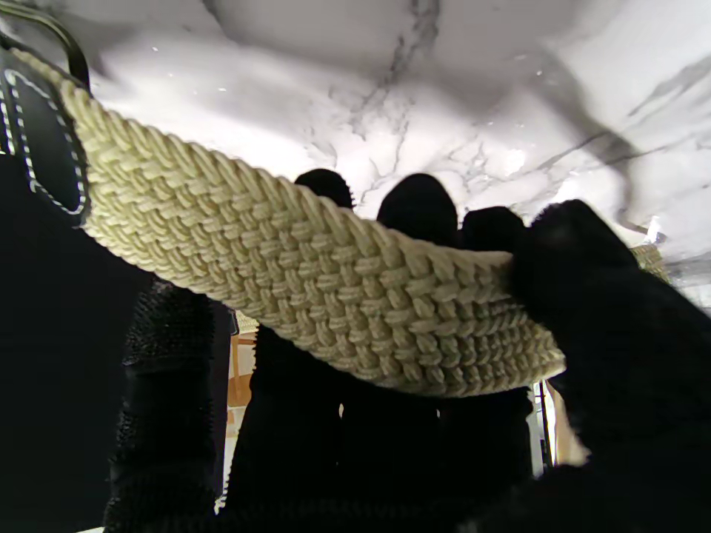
Is the braid at <311, 282> farther from the camera than the surface at <671, 111>, or is it the other way around?
The surface at <671, 111>.
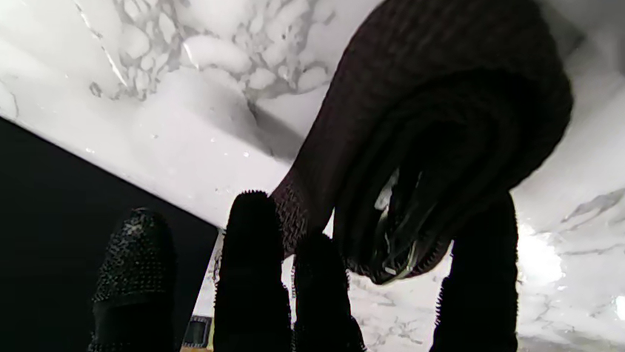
Is the surface at <50, 130> farther from the camera than the surface at <203, 102>, or is it the other way around?
The surface at <50, 130>.
